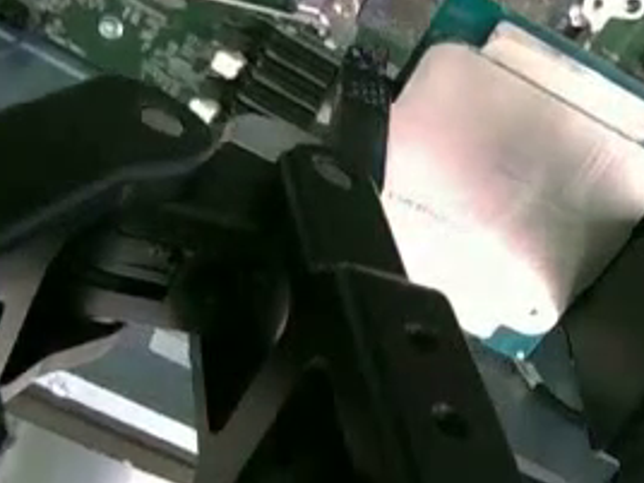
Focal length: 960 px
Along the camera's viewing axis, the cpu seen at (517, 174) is 14 cm out.
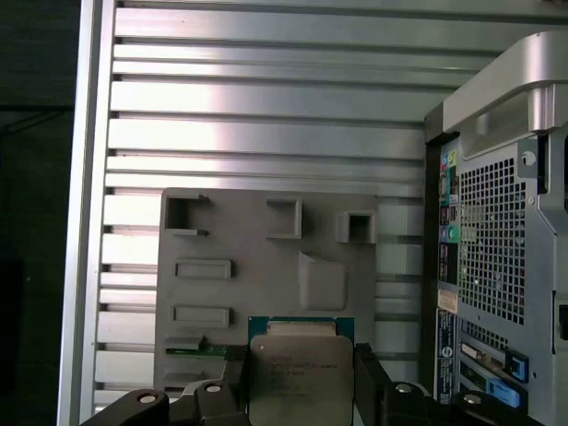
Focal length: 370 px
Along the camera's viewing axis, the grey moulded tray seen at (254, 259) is 37 cm out.
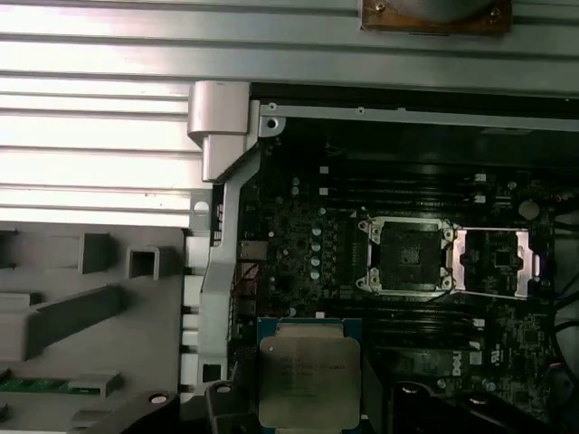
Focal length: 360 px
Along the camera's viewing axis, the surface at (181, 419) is 10 cm out.
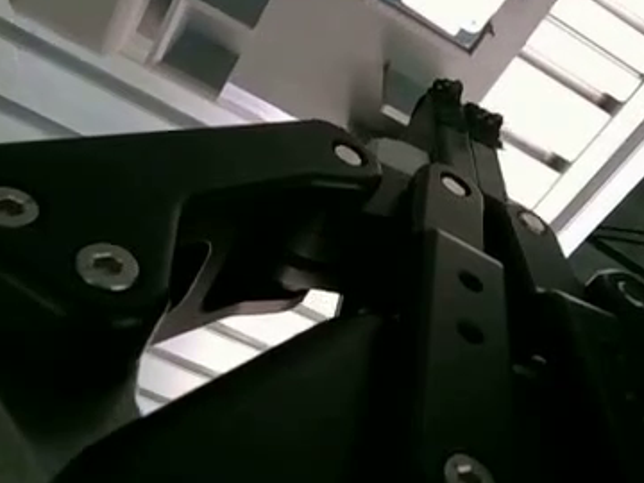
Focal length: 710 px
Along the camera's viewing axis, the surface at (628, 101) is 33 cm out.
